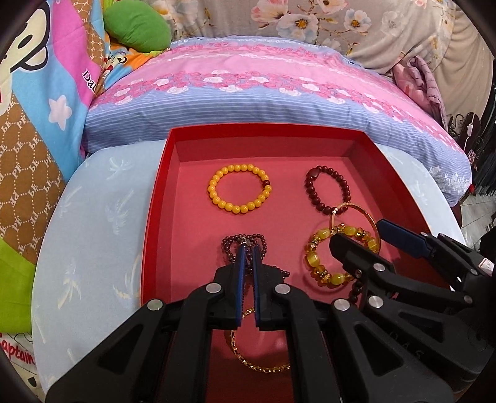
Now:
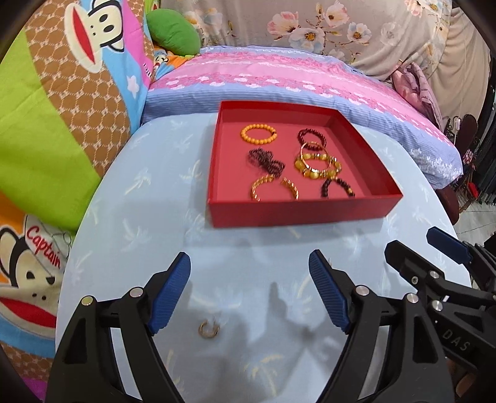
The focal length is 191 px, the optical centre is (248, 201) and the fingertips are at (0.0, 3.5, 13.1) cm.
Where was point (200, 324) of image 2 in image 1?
out of view
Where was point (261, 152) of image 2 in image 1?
[243, 242]
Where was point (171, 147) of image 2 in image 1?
[103, 219]
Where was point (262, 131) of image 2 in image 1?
[245, 181]
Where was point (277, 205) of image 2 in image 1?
out of view
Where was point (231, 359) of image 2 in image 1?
out of view
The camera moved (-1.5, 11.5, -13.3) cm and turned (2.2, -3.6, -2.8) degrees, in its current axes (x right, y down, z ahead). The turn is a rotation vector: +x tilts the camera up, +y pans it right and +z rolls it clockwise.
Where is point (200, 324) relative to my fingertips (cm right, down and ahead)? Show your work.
Same point in image 1: out of view, so can't triangulate
Depth by eye ≈ 14.7 cm
Right of the camera ≈ -4.5 cm
Down from the camera ≈ 11.5 cm
Offset = (right, down, depth) − fingertips = (-4.5, 11.5, 14.7) − (0.0, 3.5, 13.1) = (-4.5, 8.0, 1.6) cm
Between the fingers? no
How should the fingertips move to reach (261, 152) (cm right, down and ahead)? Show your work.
Same point in image 1: (243, 242)
Lens distortion: small
With the camera's turn undone = (243, 242) rotated by (-2.2, 3.6, 2.8) degrees = (253, 250)
Parallax in y = 250 − 152 = 98 px
Pixels from centre = 250 − 201 = 49 px
Depth = (focal length × move down − pixels from centre × move ahead) / parallax = (191 × 11.5 − 49 × (-13.3)) / 98 = (2196.5 − (-651.7)) / 98 = 2848.2 / 98 = 29.1 cm
Right of the camera = (x − centre x) × depth / focal length = (261 − 248) × 29.1 / 191 = 2.0 cm
Down from the camera = (y − centre y) × depth / focal length = (152 − 201) × 29.1 / 191 = -7.5 cm
Offset = (right, down, depth) − fingertips = (2.0, -7.5, 29.1) − (0.0, 3.5, 13.1) = (2.0, -11.0, 16.0) cm
Between the fingers? no
